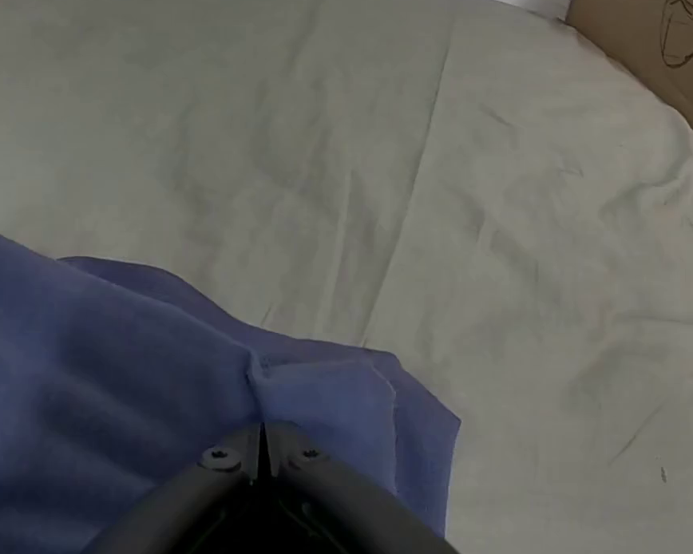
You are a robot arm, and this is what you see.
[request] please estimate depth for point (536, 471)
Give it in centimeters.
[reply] 14.3cm.
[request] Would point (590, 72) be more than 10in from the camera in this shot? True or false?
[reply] True.
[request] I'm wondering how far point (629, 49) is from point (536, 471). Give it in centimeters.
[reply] 81.7cm.
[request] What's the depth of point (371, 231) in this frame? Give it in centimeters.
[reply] 21.5cm.
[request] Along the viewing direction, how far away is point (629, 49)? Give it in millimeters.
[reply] 651mm.
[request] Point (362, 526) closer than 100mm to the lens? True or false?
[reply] True.
